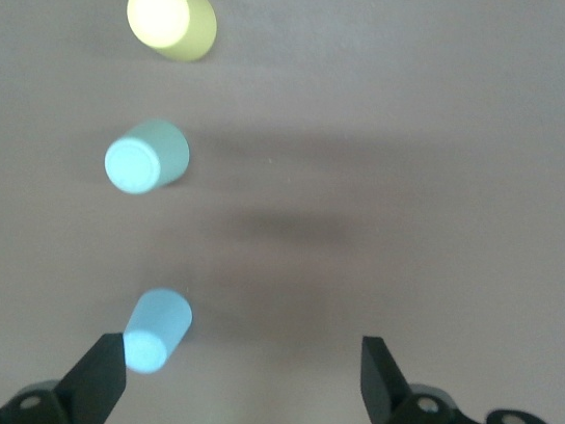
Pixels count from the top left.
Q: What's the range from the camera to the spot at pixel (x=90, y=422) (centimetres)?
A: roughly 12.4 cm
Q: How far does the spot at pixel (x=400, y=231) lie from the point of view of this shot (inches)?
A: roughly 19.4 in
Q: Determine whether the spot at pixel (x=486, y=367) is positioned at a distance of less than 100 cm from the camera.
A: yes
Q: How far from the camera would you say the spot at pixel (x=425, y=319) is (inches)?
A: roughly 20.9 in
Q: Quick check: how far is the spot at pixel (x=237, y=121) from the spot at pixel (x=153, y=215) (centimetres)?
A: roughly 15.8 cm
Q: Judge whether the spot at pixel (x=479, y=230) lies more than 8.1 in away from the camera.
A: yes
